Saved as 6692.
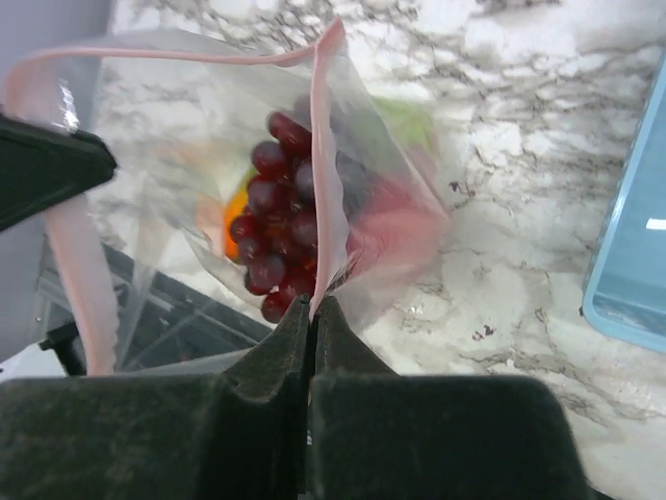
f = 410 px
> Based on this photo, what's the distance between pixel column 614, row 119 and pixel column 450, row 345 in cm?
23.5
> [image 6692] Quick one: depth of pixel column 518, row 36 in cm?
35.1
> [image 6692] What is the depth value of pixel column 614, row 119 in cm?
32.5
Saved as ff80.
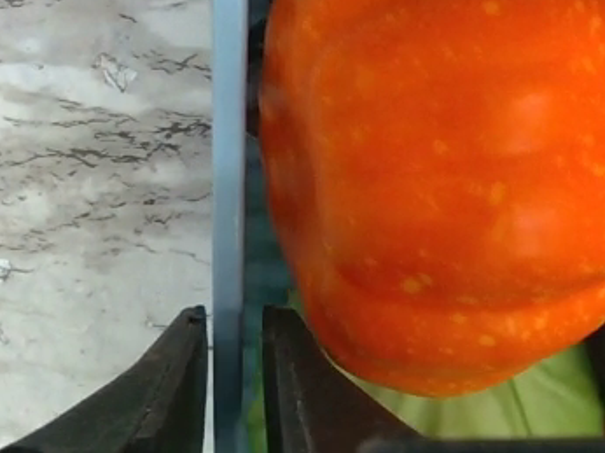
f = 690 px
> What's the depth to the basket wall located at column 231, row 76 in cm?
11.6
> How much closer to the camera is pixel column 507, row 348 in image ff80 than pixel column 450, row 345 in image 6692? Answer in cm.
28.3
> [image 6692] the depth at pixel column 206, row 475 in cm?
3.5
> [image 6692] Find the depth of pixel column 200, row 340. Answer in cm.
51.5
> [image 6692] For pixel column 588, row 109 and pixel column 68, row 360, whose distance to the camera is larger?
pixel column 68, row 360
